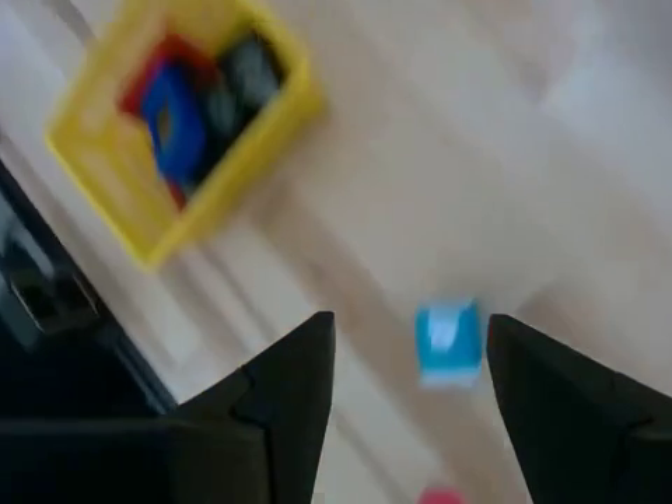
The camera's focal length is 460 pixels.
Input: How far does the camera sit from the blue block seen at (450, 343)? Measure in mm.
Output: 222 millimeters
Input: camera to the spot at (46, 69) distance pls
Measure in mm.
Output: 361 millimeters
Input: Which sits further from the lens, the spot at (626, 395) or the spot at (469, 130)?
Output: the spot at (469, 130)
